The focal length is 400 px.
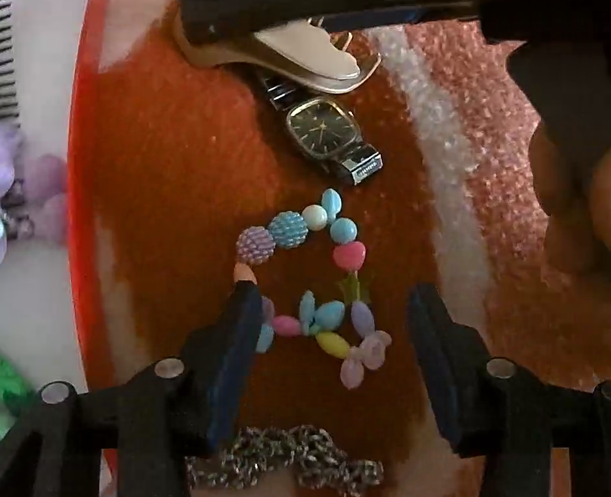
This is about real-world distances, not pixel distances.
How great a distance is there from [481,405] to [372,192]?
0.10 metres

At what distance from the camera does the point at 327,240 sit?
0.15m

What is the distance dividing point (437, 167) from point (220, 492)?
5.71 inches

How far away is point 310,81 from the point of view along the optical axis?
155 millimetres

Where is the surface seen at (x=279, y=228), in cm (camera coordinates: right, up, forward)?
(-0.9, 0.7, 13.9)

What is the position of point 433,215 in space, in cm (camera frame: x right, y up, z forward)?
(4.8, 1.2, 14.6)

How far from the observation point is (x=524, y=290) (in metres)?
0.13

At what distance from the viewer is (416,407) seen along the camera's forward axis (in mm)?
124

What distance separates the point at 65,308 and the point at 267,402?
2.83 inches

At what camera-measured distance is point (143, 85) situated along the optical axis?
0.15m

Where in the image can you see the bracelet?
(311,288)

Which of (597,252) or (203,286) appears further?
(203,286)

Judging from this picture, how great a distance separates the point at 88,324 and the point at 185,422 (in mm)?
57

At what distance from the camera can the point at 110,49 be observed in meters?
0.15

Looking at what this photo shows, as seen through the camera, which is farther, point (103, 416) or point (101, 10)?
point (101, 10)

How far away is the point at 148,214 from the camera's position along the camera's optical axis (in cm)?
13.5

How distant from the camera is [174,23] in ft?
0.52

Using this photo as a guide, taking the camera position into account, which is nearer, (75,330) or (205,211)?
(75,330)
